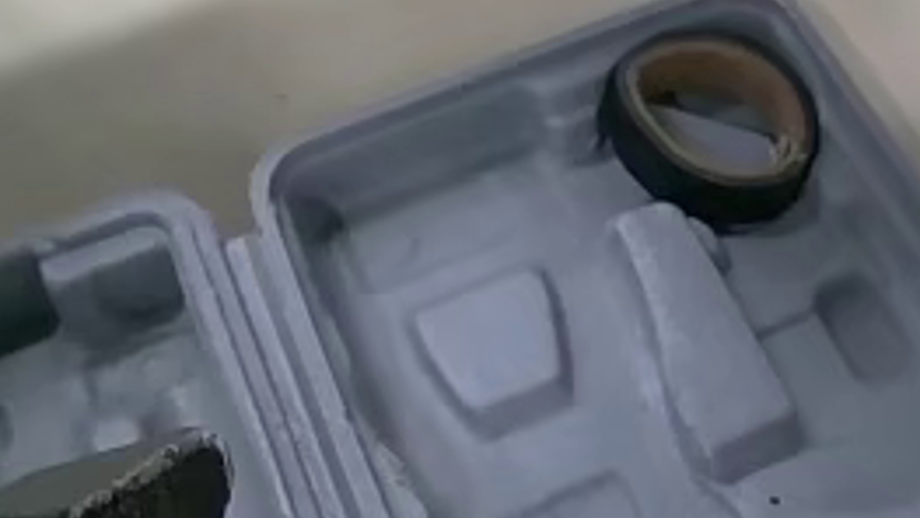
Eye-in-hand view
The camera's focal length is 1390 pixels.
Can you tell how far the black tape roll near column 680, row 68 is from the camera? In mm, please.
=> Depth: 291 mm.
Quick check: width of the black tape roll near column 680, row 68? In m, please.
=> About 0.045 m, judging by the image.
